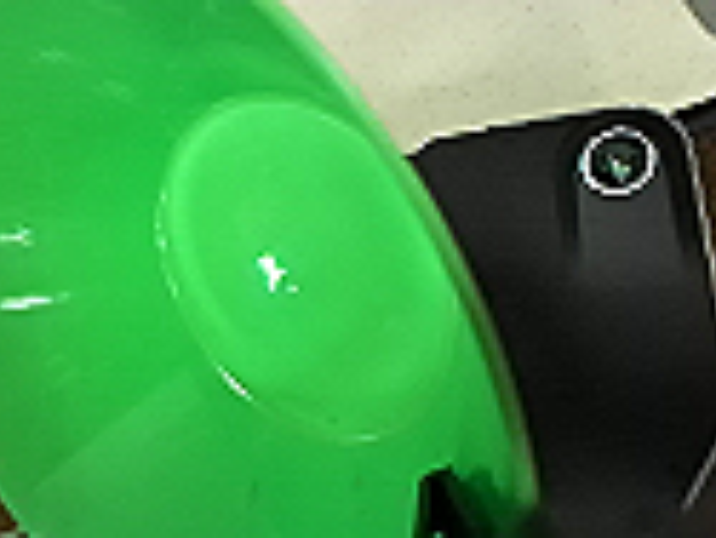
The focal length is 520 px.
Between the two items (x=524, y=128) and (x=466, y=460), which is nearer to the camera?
(x=466, y=460)

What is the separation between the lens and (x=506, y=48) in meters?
0.732

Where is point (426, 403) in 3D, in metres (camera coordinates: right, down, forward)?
(0.021, 0.042, 0.158)

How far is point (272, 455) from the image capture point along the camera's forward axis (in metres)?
0.185

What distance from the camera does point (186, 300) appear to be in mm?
195

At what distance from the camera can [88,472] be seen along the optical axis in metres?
0.188

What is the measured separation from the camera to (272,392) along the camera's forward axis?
0.619 ft

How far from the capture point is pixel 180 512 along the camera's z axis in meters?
0.182

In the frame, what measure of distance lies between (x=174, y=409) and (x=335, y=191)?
10.0cm

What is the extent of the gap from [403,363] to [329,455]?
0.148ft

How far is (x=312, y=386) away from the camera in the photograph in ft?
0.591

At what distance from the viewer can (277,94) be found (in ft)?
0.526

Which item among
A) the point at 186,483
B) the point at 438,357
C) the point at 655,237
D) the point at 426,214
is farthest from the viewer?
the point at 655,237

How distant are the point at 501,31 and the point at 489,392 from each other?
749mm

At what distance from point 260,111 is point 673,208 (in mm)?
344

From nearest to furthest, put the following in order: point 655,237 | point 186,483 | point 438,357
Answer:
point 438,357 → point 186,483 → point 655,237

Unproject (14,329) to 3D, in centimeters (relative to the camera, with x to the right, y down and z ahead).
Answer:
(-11.9, 2.1, 18.8)

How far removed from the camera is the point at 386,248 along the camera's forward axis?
0.509 feet

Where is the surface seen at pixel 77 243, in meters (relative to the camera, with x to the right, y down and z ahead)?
(-0.099, -0.009, 0.190)

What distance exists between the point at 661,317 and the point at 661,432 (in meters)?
0.082

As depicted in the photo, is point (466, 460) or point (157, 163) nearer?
point (466, 460)

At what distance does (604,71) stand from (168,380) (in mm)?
691

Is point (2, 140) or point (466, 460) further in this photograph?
point (2, 140)
